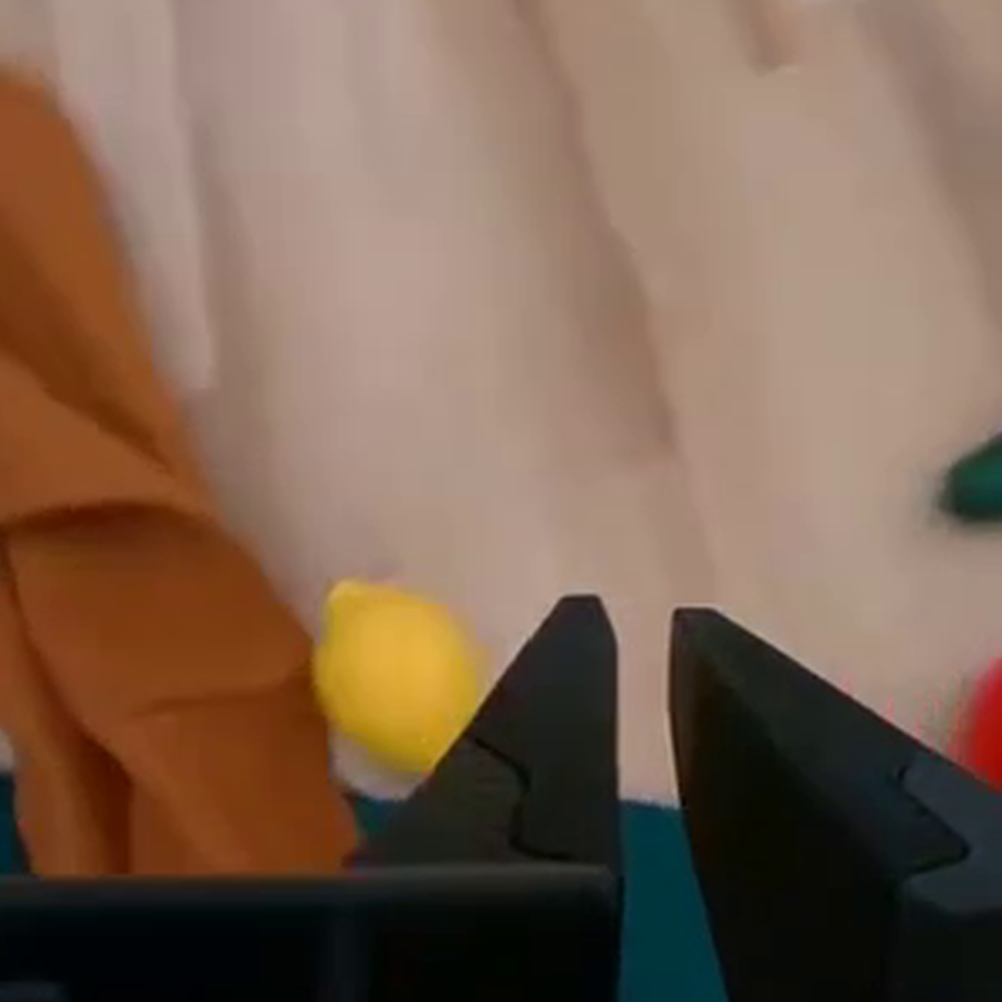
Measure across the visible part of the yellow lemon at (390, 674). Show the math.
Physical span ≈ 4.0 cm
Edges: (358, 740), (427, 602)
Apparent span = √((427 − 358)² + (740 − 602)²) = 154 px
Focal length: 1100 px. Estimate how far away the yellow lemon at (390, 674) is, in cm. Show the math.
Depth = focal length × physical span ÷ apparent span = 1100 × 4.0 ÷ 154 = 28.6 cm
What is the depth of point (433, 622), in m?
0.295
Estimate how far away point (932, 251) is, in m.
0.370
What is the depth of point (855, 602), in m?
0.325
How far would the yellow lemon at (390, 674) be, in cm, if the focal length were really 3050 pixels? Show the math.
Depth = focal length × physical span ÷ apparent span = 3050 × 4.0 ÷ 154 = 79.2 cm
